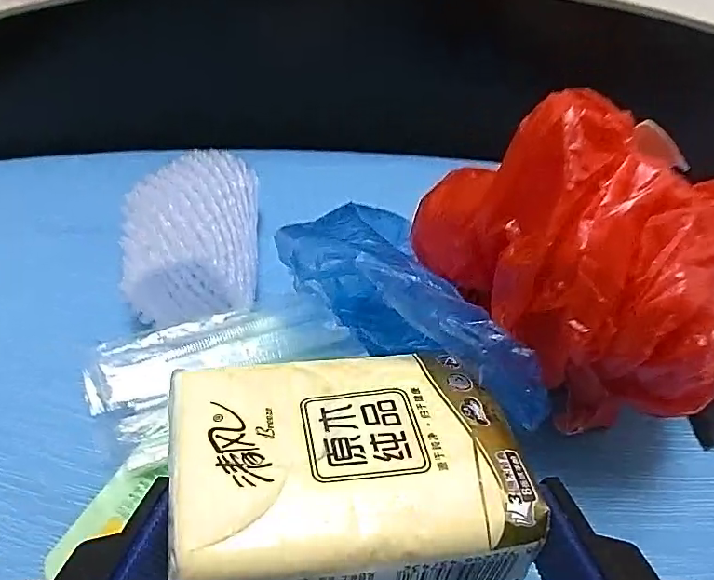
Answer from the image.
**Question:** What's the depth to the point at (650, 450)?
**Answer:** 16.7 centimeters.

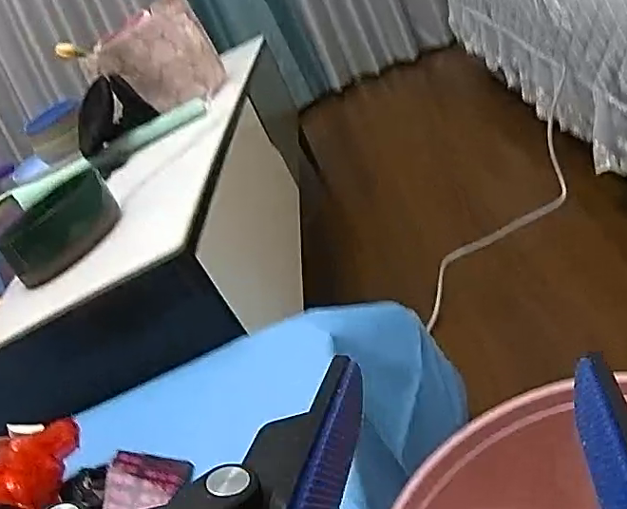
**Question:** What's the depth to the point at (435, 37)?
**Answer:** 216.6 centimeters.

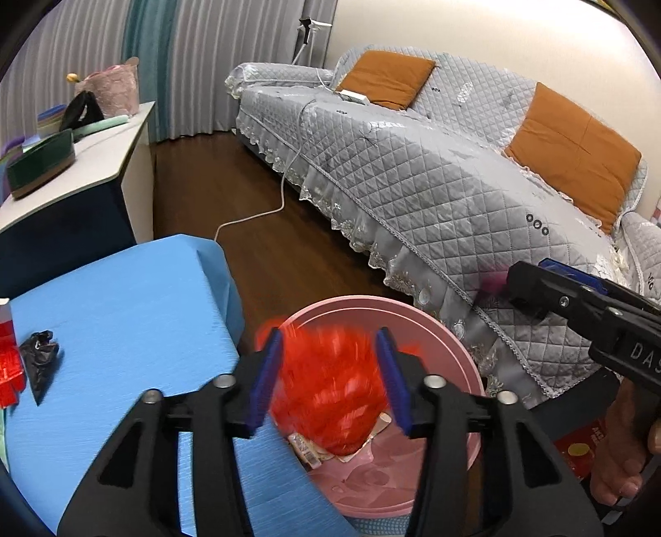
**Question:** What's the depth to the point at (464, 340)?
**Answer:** 48.4 centimeters.

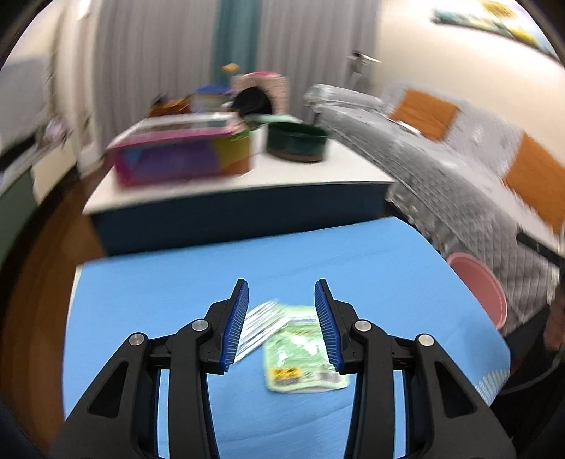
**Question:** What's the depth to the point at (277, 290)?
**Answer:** 29.9 centimeters.

